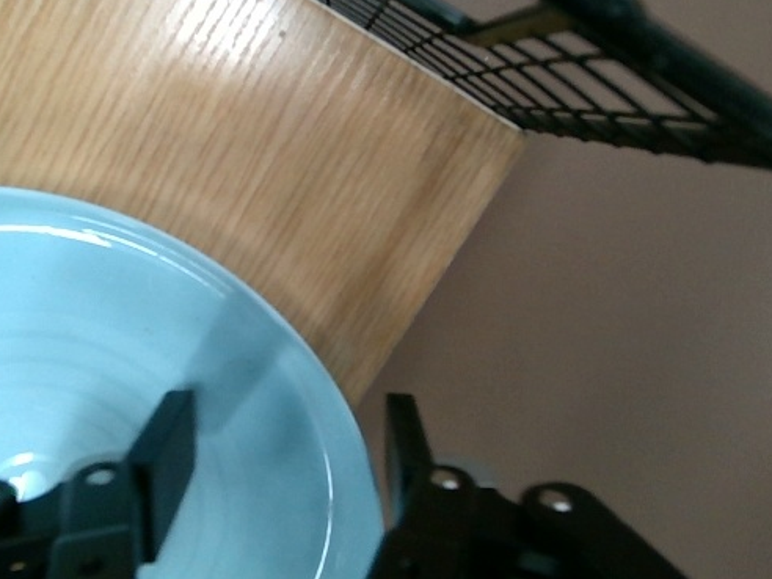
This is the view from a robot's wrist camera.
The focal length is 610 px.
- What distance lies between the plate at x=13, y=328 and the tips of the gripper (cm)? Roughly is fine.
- Roughly 8 centimeters.
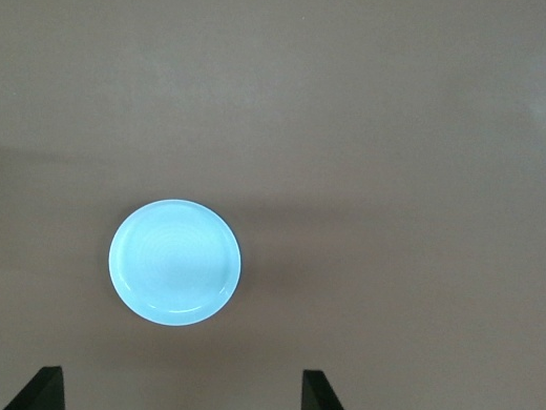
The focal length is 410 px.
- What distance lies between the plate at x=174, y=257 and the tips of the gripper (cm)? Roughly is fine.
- Roughly 42 centimeters.
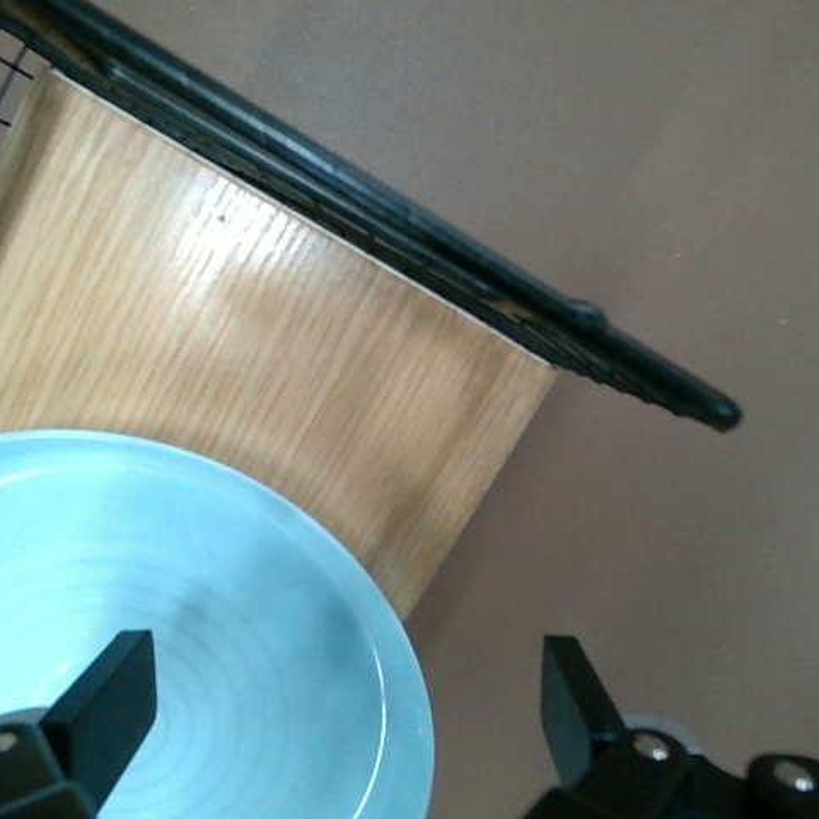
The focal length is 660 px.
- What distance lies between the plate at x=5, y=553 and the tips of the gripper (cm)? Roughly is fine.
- Roughly 10 centimeters.
